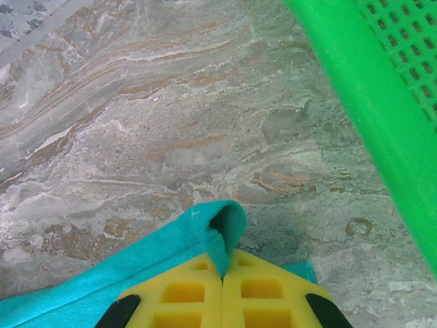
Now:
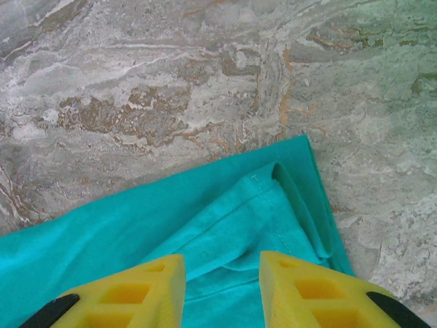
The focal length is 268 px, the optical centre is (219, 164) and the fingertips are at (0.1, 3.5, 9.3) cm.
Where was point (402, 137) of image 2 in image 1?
[344, 277]
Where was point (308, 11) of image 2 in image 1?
[250, 158]
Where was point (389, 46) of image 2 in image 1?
[321, 192]
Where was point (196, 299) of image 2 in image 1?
out of view
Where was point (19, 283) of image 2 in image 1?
out of view
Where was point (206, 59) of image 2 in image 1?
[168, 196]
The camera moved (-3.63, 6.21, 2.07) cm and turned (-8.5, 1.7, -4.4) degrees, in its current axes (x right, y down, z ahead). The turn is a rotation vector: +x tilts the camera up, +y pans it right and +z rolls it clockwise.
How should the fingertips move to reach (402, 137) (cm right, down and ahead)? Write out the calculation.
Same point in image 1: (344, 277)
Lens distortion: small
Corrected for the turn = (344, 277) rotated by (8.5, -1.7, 4.4) degrees = (321, 240)
Parallax in y = 240 - 137 = 103 px
Pixels from centre = 240 - 164 = 76 px
Depth = (focal length * move down - pixels from centre * move ahead) / parallax = (268 * 6.21 - 76 * 2.07) / 103 = (1664.28 - 157.32) / 103 = 1506.96 / 103 = 14.6 cm
Right of the camera = (x - centre x) * depth / focal length = (402 - 219) * 14.6 / 268 = 10.0 cm
Down from the camera = (y - centre y) * depth / focal length = (137 - 164) * 14.6 / 268 = -1.5 cm
Offset = (right, down, depth) - fingertips = (10.0, -1.5, 14.6) - (0.1, 3.5, 9.3) = (9.9, -5.0, 5.3) cm
Between the fingers? no
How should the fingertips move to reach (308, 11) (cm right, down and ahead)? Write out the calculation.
Same point in image 1: (250, 158)
Lens distortion: small
Corrected for the turn = (250, 158) rotated by (8.5, -1.7, 4.4) degrees = (244, 120)
Parallax in y = 120 - 11 = 109 px
Pixels from centre = 120 - 164 = -44 px
Depth = (focal length * move down - pixels from centre * move ahead) / parallax = (268 * 6.21 - (-44) * 2.07) / 109 = (1664.28 - (-91.08)) / 109 = 1755.36 / 109 = 16.1 cm
Right of the camera = (x - centre x) * depth / focal length = (308 - 219) * 16.1 / 268 = 5.3 cm
Down from the camera = (y - centre y) * depth / focal length = (11 - 164) * 16.1 / 268 = -9.2 cm
Offset = (right, down, depth) - fingertips = (5.3, -9.2, 16.1) - (0.1, 3.5, 9.3) = (5.2, -12.7, 6.8) cm
Between the fingers? no
